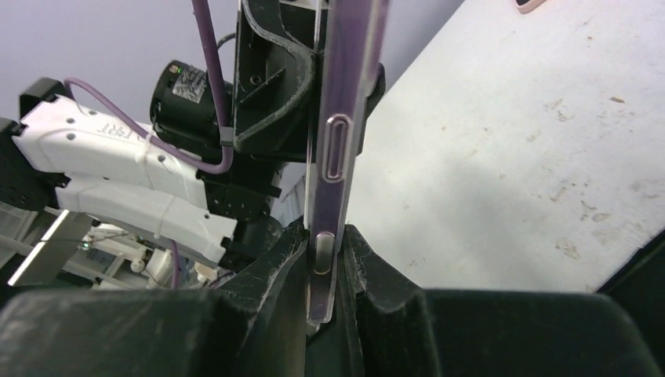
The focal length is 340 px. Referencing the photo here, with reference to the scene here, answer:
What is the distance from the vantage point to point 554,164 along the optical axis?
11.95 inches

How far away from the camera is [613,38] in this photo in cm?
32.1

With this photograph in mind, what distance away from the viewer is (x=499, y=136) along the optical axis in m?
0.373

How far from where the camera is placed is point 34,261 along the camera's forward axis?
2.615 ft

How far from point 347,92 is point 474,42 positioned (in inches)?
20.32

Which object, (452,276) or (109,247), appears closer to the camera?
(452,276)

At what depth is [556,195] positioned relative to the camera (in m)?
0.288

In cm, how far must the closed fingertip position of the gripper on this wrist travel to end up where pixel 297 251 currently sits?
4.4

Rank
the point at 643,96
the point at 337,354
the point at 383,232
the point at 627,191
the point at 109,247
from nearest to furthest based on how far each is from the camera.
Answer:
the point at 627,191, the point at 643,96, the point at 337,354, the point at 383,232, the point at 109,247

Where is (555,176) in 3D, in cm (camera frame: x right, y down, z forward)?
(19.8, -1.0, 29.7)

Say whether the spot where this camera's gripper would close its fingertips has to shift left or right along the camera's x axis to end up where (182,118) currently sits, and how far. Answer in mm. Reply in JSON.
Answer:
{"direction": "left", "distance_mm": 111}

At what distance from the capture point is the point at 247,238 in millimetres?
428

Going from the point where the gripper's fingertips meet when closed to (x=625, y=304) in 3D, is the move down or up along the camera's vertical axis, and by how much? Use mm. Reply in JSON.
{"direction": "down", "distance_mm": 55}

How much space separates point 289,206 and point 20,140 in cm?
48.3

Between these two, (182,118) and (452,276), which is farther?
(452,276)

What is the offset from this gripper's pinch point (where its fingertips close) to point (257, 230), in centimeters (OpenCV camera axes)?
(-9.0, 3.6, 28.8)

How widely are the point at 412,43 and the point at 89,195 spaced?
23.18 inches

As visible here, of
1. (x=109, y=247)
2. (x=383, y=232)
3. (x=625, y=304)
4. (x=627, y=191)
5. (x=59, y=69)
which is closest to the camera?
(x=625, y=304)

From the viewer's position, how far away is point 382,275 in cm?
8.6

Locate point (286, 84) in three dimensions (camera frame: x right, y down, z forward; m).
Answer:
(-0.019, -0.046, 0.151)

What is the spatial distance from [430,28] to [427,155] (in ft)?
1.082

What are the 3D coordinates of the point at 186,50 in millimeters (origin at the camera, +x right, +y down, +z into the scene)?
(-254, -242, 597)

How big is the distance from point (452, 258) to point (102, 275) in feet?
10.167

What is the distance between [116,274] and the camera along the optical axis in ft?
8.941

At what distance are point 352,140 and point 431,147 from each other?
1.300ft

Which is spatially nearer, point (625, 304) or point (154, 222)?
point (625, 304)

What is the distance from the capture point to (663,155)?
241 millimetres
